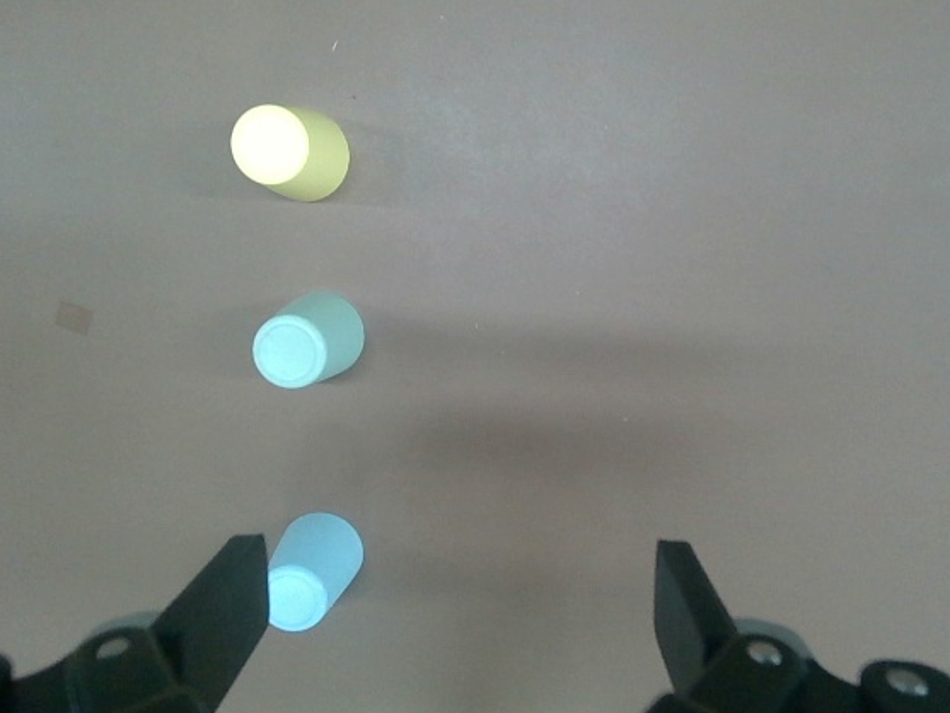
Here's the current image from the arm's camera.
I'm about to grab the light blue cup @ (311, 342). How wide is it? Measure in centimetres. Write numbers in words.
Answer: seven centimetres
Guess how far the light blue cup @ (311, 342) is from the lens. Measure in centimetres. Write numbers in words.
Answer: forty-nine centimetres
